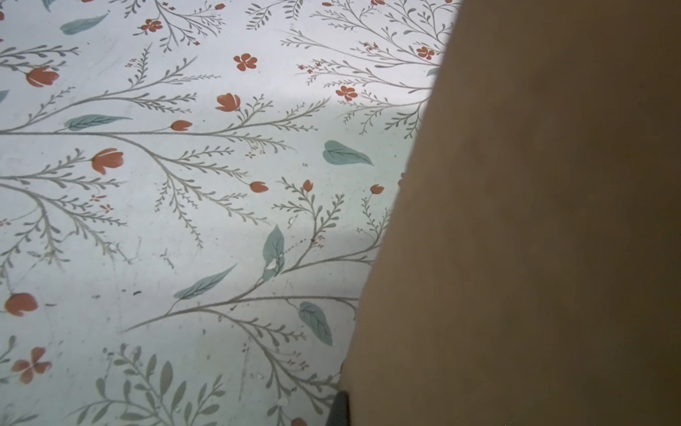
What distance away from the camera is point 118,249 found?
15.1 cm

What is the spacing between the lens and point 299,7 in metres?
0.270

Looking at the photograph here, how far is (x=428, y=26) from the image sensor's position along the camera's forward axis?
286mm

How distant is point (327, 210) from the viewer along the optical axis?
0.579 ft

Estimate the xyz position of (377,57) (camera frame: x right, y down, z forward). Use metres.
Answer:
(0.030, -0.116, 0.252)

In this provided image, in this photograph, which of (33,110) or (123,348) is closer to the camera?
(123,348)

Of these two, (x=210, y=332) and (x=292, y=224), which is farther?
(x=292, y=224)

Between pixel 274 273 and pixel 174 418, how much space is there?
0.067 m

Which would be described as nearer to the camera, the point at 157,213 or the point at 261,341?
the point at 261,341

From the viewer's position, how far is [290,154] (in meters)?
0.193

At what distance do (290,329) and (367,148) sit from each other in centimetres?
11.7

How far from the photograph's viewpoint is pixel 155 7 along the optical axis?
0.796 ft

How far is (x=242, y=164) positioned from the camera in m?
0.184

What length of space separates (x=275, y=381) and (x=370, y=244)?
0.259ft

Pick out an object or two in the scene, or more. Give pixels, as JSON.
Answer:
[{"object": "paper box", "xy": [580, 244]}]

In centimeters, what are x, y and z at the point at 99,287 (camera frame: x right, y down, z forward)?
(-10.8, 3.2, 14.1)

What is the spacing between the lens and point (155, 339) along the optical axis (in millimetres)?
134
